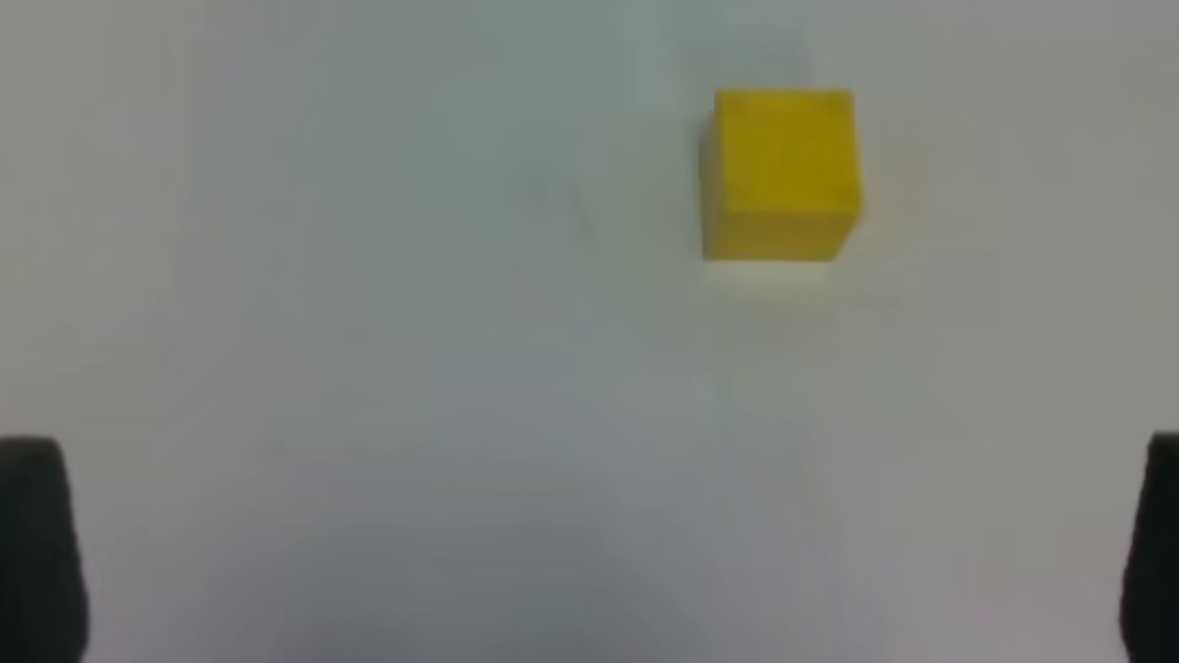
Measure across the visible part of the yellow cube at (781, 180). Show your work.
Real span ≈ 5.2 cm
Edges: (781, 91), (781, 258)
Apparent span = 258 - 91 = 167 px
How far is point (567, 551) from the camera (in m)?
0.37
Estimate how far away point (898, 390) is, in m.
0.39
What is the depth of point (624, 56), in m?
0.44
